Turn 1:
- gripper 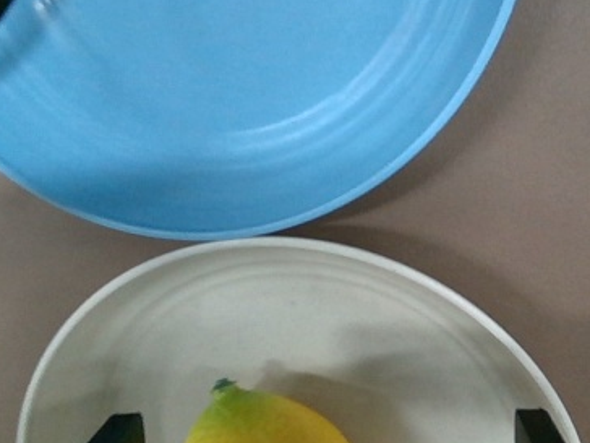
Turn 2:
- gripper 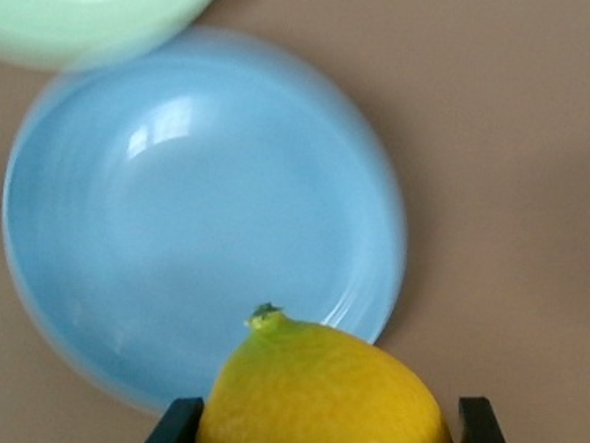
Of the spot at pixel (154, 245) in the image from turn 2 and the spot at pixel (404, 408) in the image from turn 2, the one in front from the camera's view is the spot at pixel (404, 408) in the image from turn 2.
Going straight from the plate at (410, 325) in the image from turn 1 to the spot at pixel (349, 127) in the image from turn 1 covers 65 mm.
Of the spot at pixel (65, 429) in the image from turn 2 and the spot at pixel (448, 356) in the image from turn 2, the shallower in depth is the spot at pixel (448, 356) in the image from turn 2.
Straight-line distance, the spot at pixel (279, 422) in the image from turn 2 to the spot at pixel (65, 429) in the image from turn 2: 317 mm.
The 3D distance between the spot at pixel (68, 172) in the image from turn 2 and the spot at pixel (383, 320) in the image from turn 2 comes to 172 mm.
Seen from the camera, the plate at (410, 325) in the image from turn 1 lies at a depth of 196 mm.
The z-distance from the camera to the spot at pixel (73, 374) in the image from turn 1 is 222 mm.
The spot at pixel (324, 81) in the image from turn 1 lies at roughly 185 mm from the camera.
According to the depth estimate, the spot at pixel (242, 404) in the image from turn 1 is 193 mm from the camera.
